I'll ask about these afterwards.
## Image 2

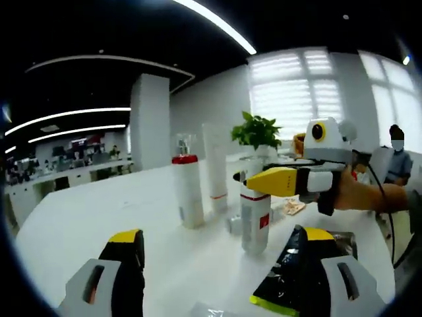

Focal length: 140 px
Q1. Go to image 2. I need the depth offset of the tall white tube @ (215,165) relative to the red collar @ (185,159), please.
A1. Around 0.07 metres deeper.

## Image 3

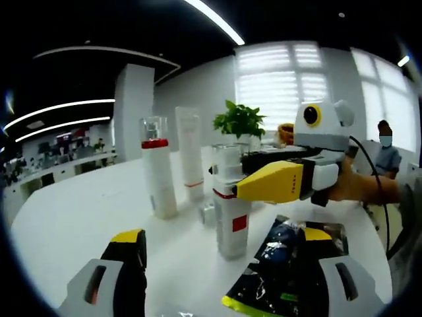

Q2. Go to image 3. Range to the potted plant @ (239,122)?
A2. It's roughly 0.88 metres from the lens.

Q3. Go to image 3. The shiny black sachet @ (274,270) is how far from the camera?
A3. Maybe 0.10 metres.

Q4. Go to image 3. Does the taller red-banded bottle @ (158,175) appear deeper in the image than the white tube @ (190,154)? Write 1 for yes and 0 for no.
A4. 0

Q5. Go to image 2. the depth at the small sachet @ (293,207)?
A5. 0.27 metres or so.

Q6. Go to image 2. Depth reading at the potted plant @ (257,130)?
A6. About 0.90 metres from the camera.

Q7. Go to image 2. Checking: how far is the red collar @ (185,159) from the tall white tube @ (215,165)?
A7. The distance is about 0.08 metres.

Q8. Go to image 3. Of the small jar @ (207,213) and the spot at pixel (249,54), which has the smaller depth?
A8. The closer one is the small jar @ (207,213).

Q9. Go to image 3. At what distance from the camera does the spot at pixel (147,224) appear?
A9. Around 0.19 metres.

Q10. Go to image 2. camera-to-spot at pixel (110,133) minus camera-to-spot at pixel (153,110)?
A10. Looks like 1.69 metres.

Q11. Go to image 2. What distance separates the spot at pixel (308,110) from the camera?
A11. The spot at pixel (308,110) sits about 1.79 metres away.

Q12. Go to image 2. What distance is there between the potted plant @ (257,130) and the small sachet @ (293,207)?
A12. It's about 0.72 metres.

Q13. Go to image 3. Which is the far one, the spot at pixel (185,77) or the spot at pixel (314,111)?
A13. The spot at pixel (185,77) is more distant.

